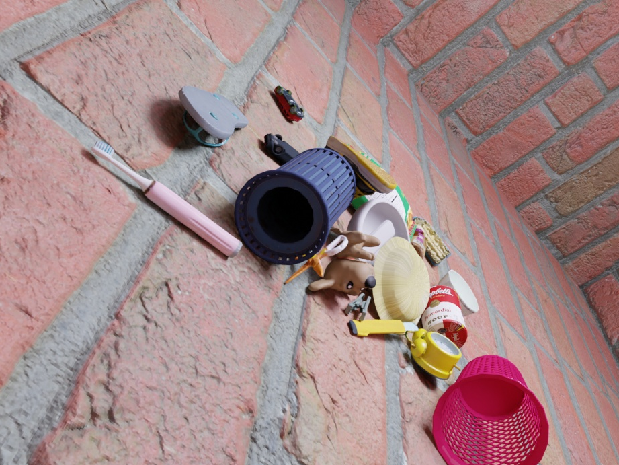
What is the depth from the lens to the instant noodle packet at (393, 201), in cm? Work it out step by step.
Edge pixels: (356, 150), (410, 240)
Physical size across the view ≈ 23.3 cm
Size in pixels = √((410 − 356)² + (240 − 150)²) = 105 px
Focal length ≈ 620 px
Distance = focal length × physical size ÷ size in pixels = 620 × 23.3 ÷ 105 = 137.6 cm
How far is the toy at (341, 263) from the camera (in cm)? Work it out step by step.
Edge pixels: (307, 289), (380, 240)
Physical size across the view ≈ 14.2 cm
Size in pixels = √((380 − 307)² + (289 − 240)²) = 88 px
Distance = focal length × physical size ÷ size in pixels = 620 × 14.2 ÷ 88 = 100.0 cm
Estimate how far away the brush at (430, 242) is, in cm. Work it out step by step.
Edge pixels: (413, 217), (442, 260)
Physical size across the view ≈ 13.4 cm
Size in pixels = √((442 − 413)² + (260 − 217)²) = 52 px
Distance = focal length × physical size ÷ size in pixels = 620 × 13.4 ÷ 52 = 159.8 cm
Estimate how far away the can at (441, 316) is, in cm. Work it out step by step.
Edge pixels: (432, 287), (461, 347)
Physical size across the view ≈ 13.8 cm
Size in pixels = √((461 − 432)² + (347 − 287)²) = 67 px
Distance = focal length × physical size ÷ size in pixels = 620 × 13.8 ÷ 67 = 127.7 cm
